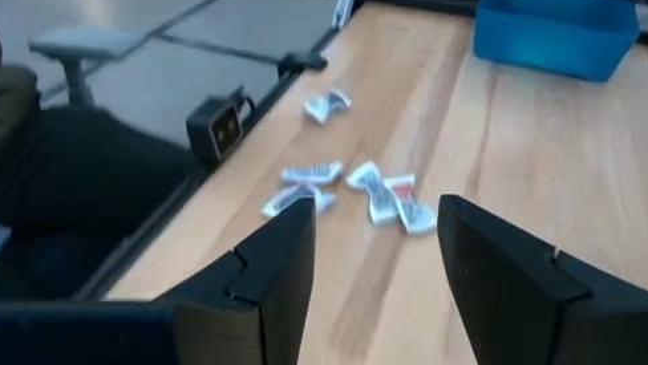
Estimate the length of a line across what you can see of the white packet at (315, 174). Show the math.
Actual size ~ 5.4 cm
Edge pixels: (282, 180), (341, 171)
Size in pixels = sqrt((341 - 282)**2 + (180 - 171)**2) = 60 px
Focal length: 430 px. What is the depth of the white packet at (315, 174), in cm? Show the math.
Depth = focal length * actual size / size in pixels = 430 * 5.4 / 60 = 38.7 cm
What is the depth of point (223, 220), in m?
0.360
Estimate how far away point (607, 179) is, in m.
0.397
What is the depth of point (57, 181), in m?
0.611
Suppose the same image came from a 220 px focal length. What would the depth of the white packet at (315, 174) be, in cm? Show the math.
Depth = focal length * actual size / size in pixels = 220 * 5.4 / 60 = 19.8 cm
